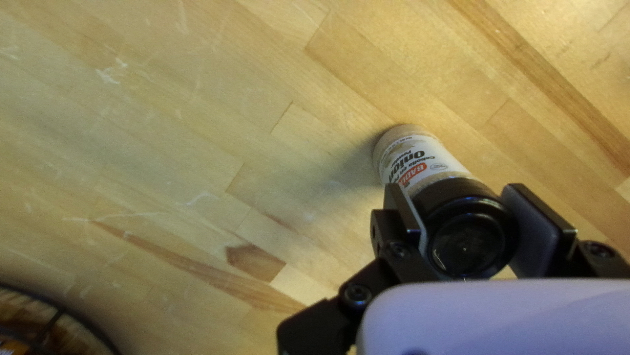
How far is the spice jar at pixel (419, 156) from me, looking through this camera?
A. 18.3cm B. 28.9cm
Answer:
A. 18.3cm
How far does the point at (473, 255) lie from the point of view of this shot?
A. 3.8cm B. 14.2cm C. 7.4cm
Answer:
B. 14.2cm
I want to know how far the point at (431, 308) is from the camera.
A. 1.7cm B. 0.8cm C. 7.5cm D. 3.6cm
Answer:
C. 7.5cm
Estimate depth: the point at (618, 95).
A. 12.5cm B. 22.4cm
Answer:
B. 22.4cm
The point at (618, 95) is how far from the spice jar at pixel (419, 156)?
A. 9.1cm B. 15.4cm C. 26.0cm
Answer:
B. 15.4cm
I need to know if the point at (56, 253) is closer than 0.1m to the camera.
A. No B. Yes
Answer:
A. No
